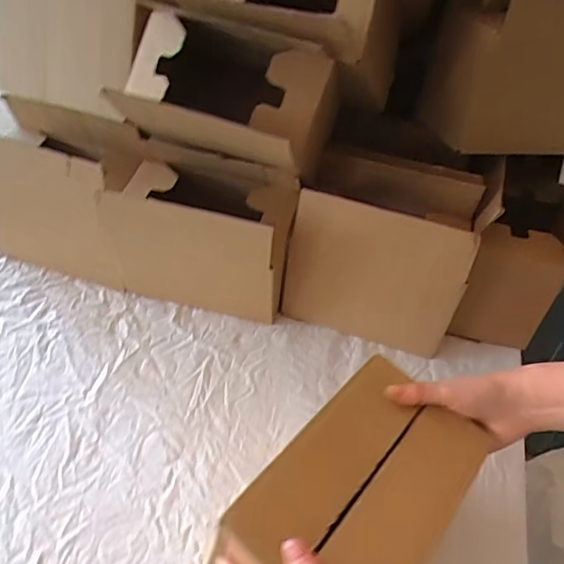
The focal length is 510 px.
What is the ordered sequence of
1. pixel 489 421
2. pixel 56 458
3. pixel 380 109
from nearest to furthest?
pixel 489 421
pixel 56 458
pixel 380 109

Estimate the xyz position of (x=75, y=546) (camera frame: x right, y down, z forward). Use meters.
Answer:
(-0.207, 0.265, 0.513)

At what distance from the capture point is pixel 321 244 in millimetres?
678

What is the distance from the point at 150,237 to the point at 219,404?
23.4 cm

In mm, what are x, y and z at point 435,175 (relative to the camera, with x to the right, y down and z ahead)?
(203, -141, 677)

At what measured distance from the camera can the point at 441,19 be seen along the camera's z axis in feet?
2.185

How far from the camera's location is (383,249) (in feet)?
2.172

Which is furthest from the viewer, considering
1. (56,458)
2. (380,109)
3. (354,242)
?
(380,109)

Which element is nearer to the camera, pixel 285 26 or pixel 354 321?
pixel 285 26

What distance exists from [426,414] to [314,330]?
1.022 ft

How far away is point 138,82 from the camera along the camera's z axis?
0.642m

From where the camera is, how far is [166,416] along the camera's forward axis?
641mm

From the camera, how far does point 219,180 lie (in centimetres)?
73.4

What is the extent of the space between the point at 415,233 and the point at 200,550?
1.396 ft

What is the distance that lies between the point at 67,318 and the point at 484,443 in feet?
1.918

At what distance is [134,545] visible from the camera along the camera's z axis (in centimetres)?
51.9

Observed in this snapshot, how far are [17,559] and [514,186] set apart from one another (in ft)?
2.592

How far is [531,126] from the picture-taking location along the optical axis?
0.701 metres

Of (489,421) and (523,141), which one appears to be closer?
(489,421)

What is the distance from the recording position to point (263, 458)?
61.0 cm

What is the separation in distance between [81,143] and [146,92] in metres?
0.223

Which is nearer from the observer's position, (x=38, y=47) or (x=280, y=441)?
(x=280, y=441)

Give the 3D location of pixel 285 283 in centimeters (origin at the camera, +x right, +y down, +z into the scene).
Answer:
(0.5, 0.2, 74.2)
